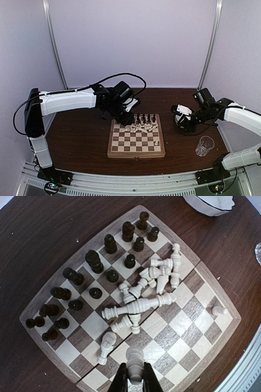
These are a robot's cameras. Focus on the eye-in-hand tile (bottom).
* **the board @ <179, 323> depth (from camera):** 0.195 metres.
* **point <31, 202> depth (from camera):** 0.207 metres.
* **point <188, 273>–the board @ <179, 323> distance:** 0.078 metres.
* **point <39, 225> z distance from camera:** 0.207 metres.
* **depth of point <181, 232>:** 0.231 metres.
* **closer to viewer point <234, 226> vs point <144, 218>:** Point <144, 218>.
